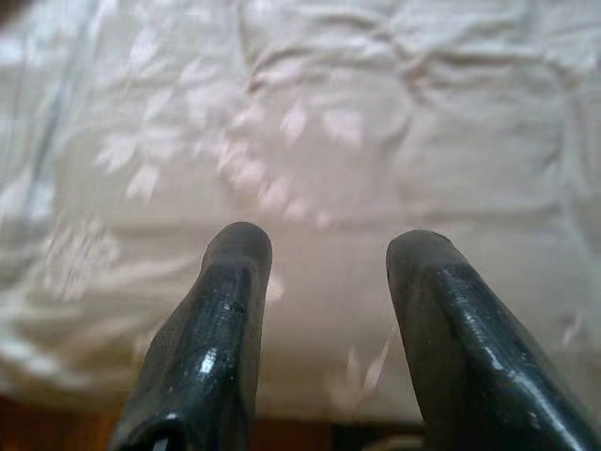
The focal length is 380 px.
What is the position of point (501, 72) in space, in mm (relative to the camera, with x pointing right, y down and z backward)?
(185, -141, -340)

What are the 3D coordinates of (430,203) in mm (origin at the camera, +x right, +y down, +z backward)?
(105, -19, -302)

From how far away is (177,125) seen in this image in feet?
1.071

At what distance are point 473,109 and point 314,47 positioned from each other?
15.6cm

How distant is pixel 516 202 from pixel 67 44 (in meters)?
0.426

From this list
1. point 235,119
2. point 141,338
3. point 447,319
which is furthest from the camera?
point 235,119

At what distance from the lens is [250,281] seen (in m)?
0.070

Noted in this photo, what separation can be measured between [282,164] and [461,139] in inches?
6.10

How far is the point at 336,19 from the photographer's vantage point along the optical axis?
1.193ft

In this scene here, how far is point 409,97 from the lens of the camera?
1.097 feet

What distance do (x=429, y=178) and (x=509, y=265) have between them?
9.1 centimetres

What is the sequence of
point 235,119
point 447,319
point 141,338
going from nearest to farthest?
1. point 447,319
2. point 141,338
3. point 235,119

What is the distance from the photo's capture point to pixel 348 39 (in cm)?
35.5

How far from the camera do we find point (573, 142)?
1.034 feet

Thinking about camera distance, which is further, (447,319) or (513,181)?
(513,181)

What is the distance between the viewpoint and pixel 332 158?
0.315 m

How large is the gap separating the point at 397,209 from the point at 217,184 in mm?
147

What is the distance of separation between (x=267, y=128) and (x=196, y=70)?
0.091m

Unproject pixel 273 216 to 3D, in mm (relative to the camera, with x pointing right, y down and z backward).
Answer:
(-21, -8, -300)

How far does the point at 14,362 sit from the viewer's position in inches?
11.28

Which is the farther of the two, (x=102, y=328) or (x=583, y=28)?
(x=583, y=28)

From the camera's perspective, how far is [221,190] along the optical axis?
0.308m
